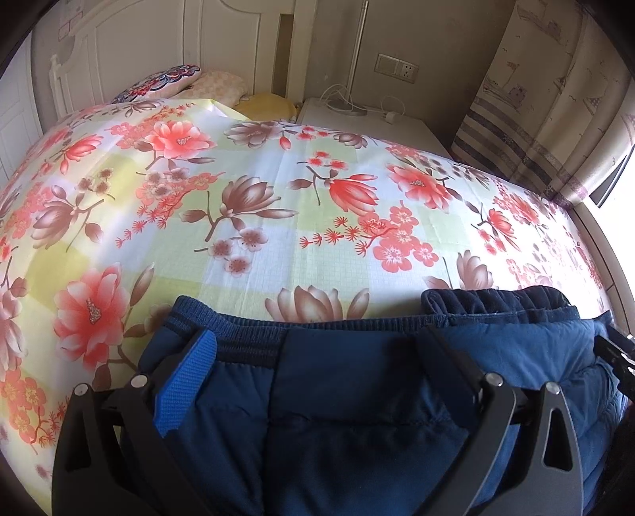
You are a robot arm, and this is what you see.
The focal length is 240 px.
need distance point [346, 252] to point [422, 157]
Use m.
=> 0.221
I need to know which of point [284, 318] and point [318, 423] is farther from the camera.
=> point [284, 318]
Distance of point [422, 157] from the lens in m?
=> 0.296
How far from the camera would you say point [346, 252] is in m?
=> 0.179
